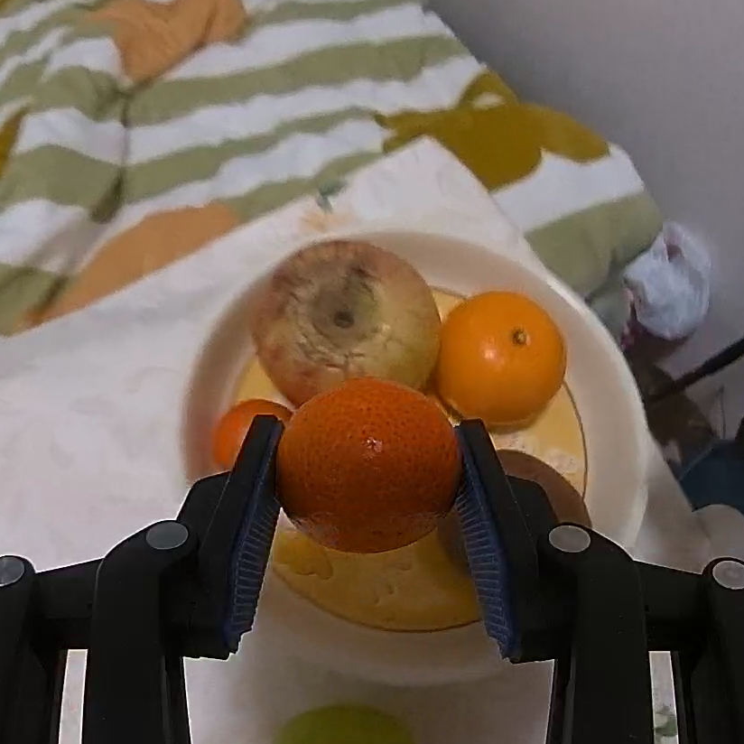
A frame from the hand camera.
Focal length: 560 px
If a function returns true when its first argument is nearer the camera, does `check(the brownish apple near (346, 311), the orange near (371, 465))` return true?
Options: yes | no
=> no
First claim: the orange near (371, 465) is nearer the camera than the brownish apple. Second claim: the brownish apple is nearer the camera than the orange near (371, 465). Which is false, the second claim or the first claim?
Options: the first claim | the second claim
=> the second claim
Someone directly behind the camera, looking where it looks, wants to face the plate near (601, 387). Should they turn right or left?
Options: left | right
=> right
